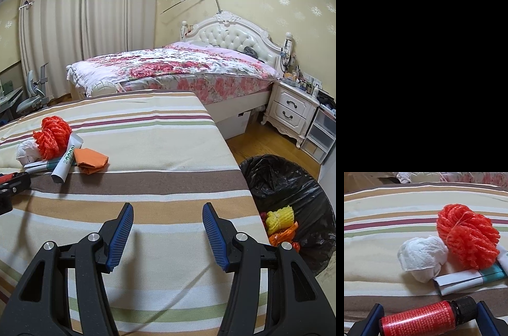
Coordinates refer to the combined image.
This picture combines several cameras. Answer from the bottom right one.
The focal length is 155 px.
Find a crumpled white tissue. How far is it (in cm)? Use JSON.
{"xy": [422, 258], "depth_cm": 13.0}
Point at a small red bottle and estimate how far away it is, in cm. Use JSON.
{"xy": [421, 324], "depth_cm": 9.6}
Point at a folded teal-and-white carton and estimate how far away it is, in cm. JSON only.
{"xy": [467, 280], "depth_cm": 14.0}
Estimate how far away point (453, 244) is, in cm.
14.6
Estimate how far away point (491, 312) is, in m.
0.13
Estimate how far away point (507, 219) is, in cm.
22.8
